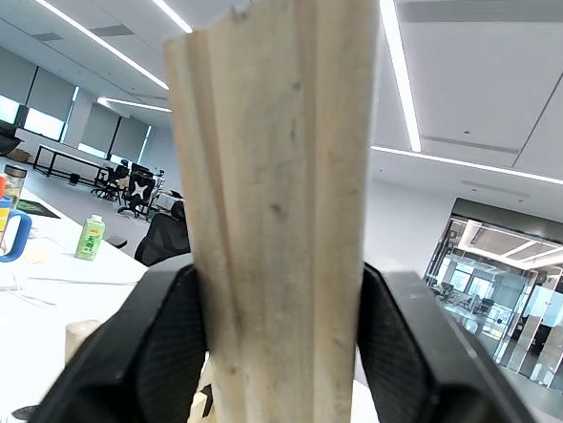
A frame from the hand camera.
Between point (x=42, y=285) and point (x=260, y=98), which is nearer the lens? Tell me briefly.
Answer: Pretty sure it's point (x=260, y=98).
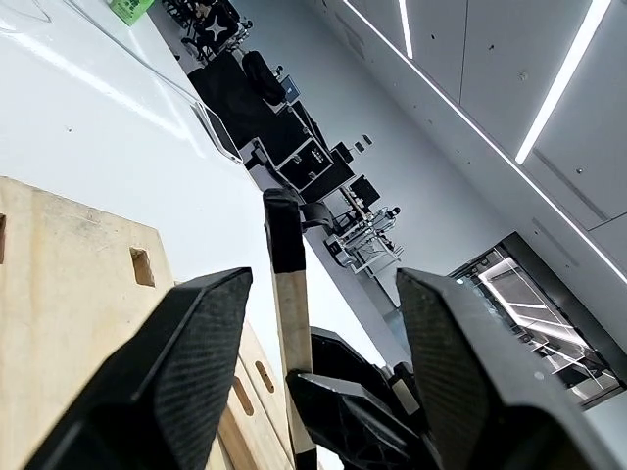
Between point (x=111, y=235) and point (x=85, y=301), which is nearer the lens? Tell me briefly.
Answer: Pretty sure it's point (x=85, y=301).
